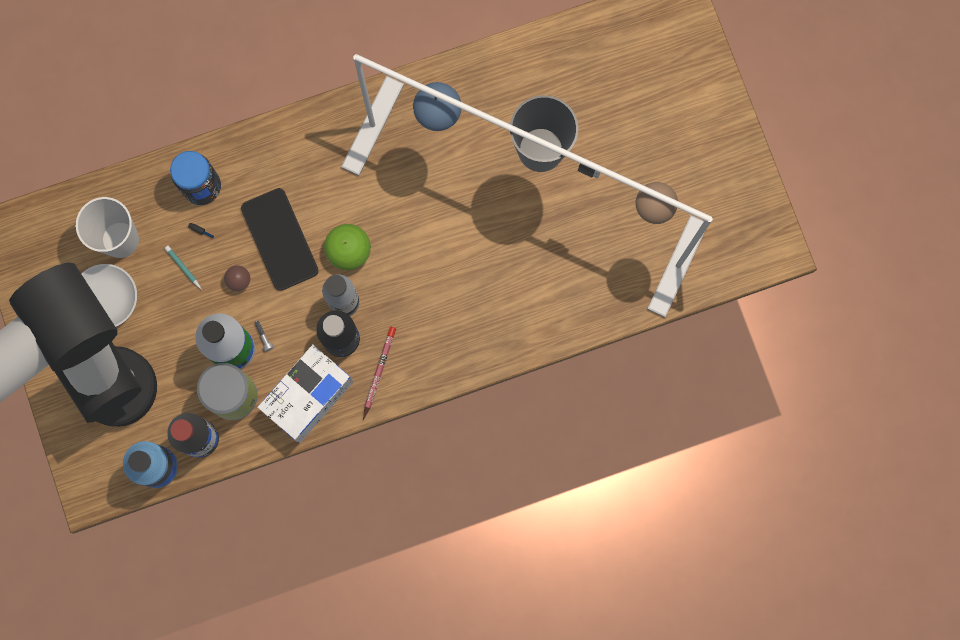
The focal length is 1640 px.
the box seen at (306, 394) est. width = 0.08 meters
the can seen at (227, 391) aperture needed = 0.09 meters
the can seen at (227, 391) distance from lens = 2.37 meters
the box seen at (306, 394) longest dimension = 0.12 meters
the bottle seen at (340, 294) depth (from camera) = 2.35 meters
